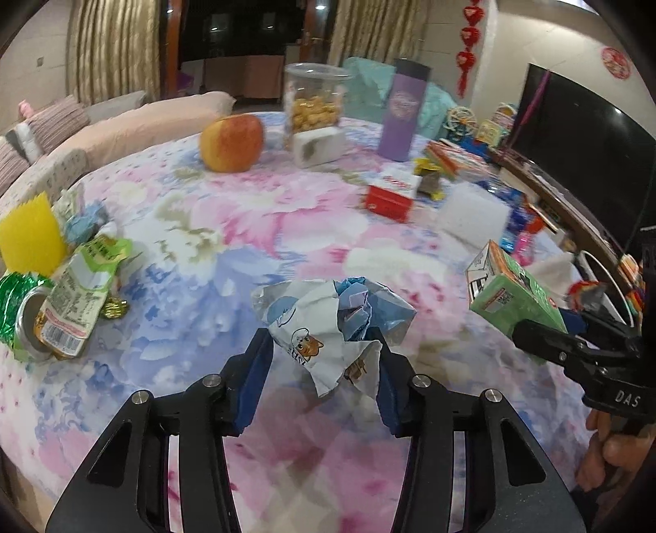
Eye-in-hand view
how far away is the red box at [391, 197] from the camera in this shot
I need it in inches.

10 in.

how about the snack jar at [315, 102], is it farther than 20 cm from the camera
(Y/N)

Y.

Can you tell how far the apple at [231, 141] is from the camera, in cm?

27 cm.

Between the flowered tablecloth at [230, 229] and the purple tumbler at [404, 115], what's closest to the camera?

The flowered tablecloth.

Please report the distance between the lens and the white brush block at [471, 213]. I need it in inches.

9 in.

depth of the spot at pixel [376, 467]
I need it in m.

0.10 m.

